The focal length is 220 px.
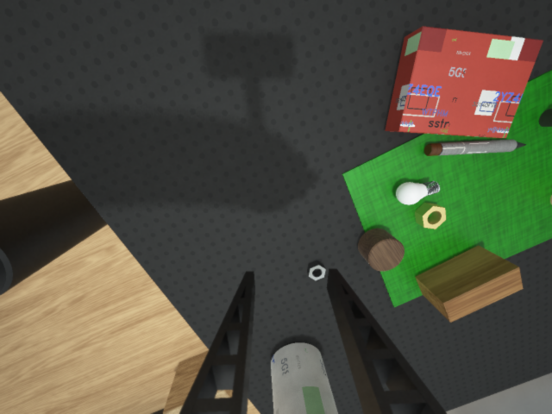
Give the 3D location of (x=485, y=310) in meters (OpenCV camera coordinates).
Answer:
(0.308, 0.153, 0.329)

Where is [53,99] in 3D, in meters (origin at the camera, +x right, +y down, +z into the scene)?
(-0.192, -0.093, 0.194)

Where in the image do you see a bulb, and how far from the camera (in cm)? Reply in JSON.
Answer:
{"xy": [416, 191], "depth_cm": 22.6}

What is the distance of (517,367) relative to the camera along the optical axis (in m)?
0.383

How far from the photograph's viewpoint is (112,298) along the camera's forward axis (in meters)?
1.060

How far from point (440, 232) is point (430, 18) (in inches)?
8.69

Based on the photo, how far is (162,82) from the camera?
0.645 feet

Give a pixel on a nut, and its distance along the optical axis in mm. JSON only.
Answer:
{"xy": [316, 273], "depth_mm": 275}

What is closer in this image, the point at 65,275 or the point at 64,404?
the point at 65,275

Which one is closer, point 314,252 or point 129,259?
point 314,252

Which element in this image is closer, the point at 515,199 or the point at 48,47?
the point at 48,47

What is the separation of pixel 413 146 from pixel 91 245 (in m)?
1.207

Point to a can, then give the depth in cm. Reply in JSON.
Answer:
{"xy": [300, 381], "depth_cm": 26.3}

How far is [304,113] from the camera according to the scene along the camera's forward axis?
0.707ft

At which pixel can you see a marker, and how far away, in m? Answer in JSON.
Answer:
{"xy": [472, 147], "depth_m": 0.226}

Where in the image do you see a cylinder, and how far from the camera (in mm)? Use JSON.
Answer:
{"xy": [380, 249], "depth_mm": 240}

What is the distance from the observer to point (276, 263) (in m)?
0.270

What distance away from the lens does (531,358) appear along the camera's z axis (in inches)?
14.86

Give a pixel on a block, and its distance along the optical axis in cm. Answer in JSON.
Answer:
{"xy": [469, 282], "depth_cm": 25.1}

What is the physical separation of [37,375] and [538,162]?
203.6cm

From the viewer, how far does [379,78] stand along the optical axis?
21.1 cm

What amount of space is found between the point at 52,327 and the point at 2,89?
1414mm

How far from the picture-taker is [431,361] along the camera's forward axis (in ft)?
1.173
